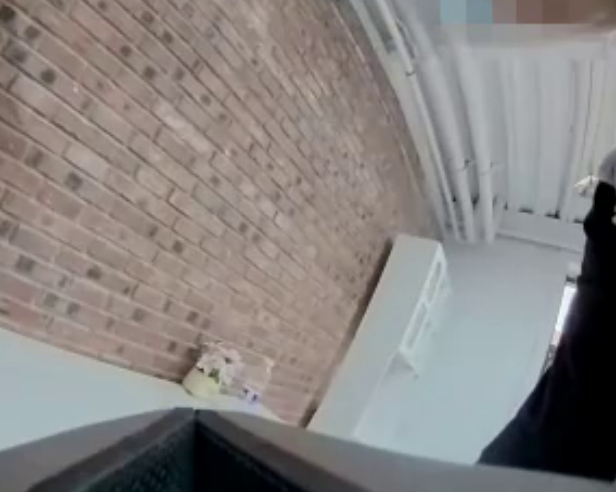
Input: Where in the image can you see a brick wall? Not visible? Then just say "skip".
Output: (129,139)
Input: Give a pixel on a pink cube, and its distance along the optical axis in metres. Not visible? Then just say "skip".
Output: skip
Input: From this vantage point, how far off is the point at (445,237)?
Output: 3.3m
